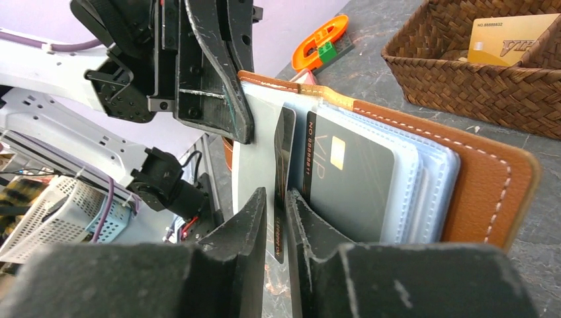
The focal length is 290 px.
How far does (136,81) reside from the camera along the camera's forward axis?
0.292m

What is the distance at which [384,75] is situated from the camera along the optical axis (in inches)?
17.10

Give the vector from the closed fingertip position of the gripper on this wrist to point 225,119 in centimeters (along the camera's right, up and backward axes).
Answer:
(-3.2, 4.2, -3.1)

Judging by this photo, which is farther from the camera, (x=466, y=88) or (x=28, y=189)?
(x=28, y=189)

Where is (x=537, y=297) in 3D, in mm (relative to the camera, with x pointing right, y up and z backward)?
(173, -91, -190)

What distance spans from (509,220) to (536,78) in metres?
0.195

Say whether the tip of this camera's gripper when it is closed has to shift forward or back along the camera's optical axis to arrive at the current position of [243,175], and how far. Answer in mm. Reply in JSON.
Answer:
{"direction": "forward", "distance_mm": 30}

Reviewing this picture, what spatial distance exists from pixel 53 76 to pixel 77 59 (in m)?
0.036

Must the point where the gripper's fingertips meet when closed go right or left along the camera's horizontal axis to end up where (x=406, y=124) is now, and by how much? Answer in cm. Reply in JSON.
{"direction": "right", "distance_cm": 4.1}

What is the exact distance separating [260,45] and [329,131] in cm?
70.1

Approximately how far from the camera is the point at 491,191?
0.071 meters

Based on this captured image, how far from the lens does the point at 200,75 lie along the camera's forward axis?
20.7cm

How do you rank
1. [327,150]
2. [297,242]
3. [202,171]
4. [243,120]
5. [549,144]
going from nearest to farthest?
[297,242], [327,150], [243,120], [549,144], [202,171]

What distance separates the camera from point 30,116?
38.7 cm

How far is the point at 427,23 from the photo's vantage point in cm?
34.9

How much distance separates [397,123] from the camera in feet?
0.298

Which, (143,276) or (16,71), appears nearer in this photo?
(143,276)

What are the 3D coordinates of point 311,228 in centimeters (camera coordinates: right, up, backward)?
(1.0, -2.2, -9.1)

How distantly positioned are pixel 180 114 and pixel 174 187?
1.103 feet

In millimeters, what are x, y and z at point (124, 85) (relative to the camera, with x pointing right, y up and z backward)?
(-163, 79, -299)

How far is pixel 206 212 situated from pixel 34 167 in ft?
1.688

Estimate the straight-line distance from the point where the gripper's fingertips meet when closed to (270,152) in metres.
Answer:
0.021

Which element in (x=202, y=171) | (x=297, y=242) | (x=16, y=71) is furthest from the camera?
(x=202, y=171)

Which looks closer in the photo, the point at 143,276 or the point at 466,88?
the point at 143,276

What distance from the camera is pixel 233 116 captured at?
0.169 meters

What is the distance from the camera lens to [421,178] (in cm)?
8.2

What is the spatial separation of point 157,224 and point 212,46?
59.9 cm
